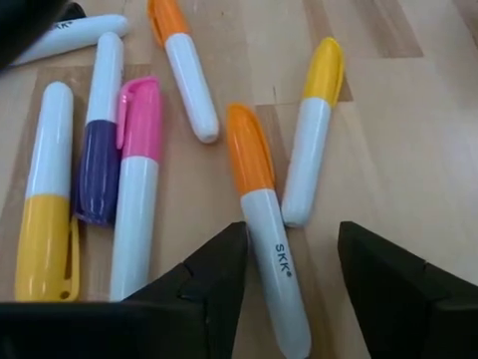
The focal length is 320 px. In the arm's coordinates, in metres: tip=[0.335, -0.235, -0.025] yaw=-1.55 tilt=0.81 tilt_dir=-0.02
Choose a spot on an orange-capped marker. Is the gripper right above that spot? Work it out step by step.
Orange-capped marker: at (263, 219)
Where the gripper would land: (295, 238)
Offset right in the picture ~ -0.012 m
Offset up in the picture ~ 0.001 m
Picture right, in the arm's axes = (cos(yaw), sin(yaw)) = (cos(-1.55), sin(-1.55)) = (0.021, -1.000)
Picture up, in the arm's axes = (-sin(yaw), cos(yaw)) = (1.000, 0.021)
Move = offset right * picture right + offset up * picture up = -0.012 * (0.021, -1.000) + 0.001 * (1.000, 0.021) = (0.001, 0.012) m
Goal = tip + move = (0.335, -0.235) + (0.001, 0.012) = (0.336, -0.223) m
Distance to move = sqrt(0.001**2 + 0.012**2) = 0.012 m
Lined up (within 0.02 m)? 0.012 < 0.02, so yes
